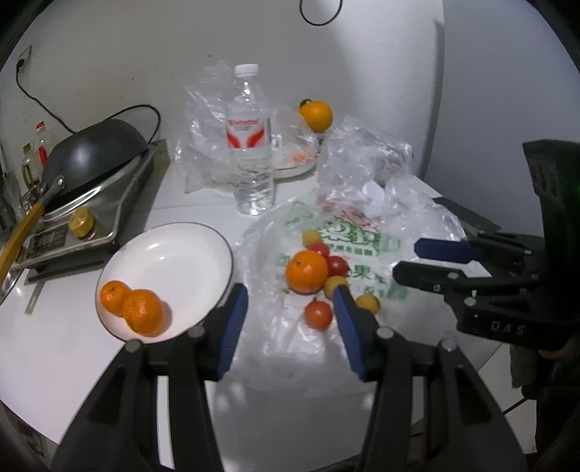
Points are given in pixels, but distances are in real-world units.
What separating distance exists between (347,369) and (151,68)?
2.444ft

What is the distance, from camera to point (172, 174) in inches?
19.50

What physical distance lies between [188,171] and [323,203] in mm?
268

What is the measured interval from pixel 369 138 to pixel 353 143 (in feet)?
0.088

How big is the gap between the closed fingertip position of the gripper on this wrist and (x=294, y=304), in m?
0.098

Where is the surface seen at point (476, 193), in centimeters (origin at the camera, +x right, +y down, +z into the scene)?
(52.1, -11.4, 44.4)

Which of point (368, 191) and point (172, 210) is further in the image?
point (172, 210)

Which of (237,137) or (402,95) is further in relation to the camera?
(402,95)

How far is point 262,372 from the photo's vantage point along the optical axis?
0.162 m

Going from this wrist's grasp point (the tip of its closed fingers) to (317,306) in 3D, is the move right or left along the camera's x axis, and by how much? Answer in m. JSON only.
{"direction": "right", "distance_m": 0.027}

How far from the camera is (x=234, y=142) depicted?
276 millimetres

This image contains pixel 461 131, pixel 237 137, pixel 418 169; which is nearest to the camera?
pixel 237 137

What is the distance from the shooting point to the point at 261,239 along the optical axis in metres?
0.233

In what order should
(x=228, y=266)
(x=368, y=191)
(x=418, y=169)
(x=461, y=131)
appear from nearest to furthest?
1. (x=228, y=266)
2. (x=368, y=191)
3. (x=461, y=131)
4. (x=418, y=169)

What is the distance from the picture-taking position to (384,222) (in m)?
0.296

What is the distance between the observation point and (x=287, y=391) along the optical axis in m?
0.150

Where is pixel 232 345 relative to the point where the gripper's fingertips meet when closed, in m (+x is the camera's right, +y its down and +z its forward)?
(-0.023, 0.012, -0.048)

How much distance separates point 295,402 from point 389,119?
0.852m

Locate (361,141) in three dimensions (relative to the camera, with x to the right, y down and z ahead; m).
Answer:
(0.109, -0.140, 0.300)

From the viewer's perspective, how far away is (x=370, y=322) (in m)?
0.081

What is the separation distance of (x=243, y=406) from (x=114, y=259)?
0.234 m

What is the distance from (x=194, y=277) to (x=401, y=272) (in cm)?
21.4

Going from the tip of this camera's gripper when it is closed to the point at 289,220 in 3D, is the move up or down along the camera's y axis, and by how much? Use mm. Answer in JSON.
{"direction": "up", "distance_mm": 54}

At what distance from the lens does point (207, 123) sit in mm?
327

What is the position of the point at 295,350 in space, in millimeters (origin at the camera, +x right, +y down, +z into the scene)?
(7, 104, 180)

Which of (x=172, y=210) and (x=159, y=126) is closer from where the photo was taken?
(x=172, y=210)

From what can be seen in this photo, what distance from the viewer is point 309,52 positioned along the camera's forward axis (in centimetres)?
48.2
